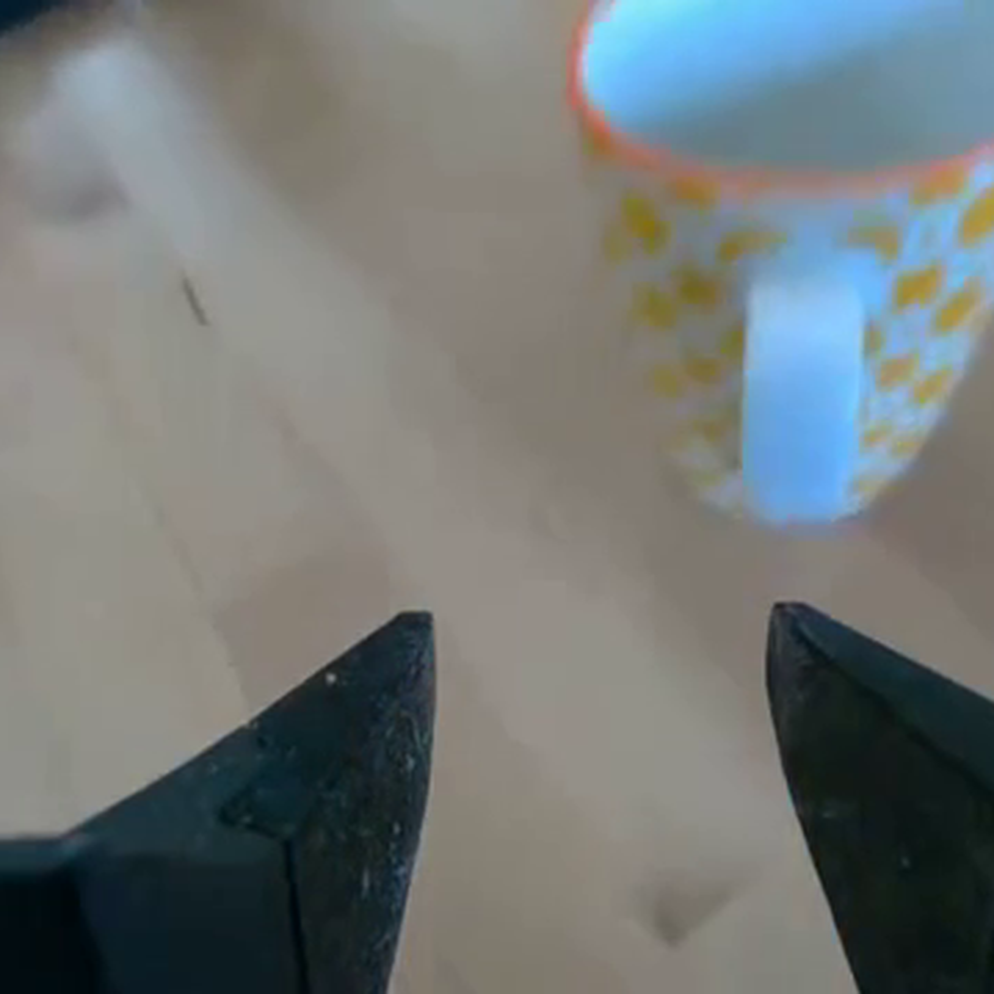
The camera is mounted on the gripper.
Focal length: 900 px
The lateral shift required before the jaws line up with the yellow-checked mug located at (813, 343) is 3.2 centimeters right.
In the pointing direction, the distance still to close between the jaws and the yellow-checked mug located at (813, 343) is 3.6 centimeters.
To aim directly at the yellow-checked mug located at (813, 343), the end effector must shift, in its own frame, up.
